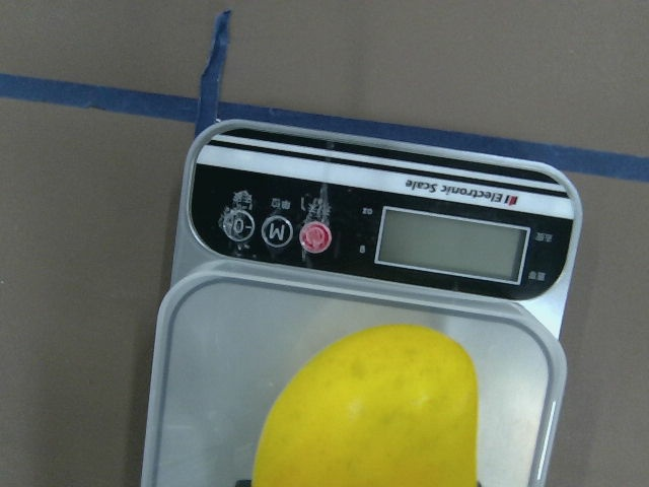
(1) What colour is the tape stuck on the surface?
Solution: The tape is blue.
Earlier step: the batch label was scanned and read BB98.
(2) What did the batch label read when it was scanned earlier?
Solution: It read BB98.
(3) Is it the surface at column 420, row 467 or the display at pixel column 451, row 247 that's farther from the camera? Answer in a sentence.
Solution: Of the pair the surface at column 420, row 467 and the display at pixel column 451, row 247, the one farther out is the display at pixel column 451, row 247.
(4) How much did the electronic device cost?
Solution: Can't tell from the photo.
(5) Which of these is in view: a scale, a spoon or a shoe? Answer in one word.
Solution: Scale
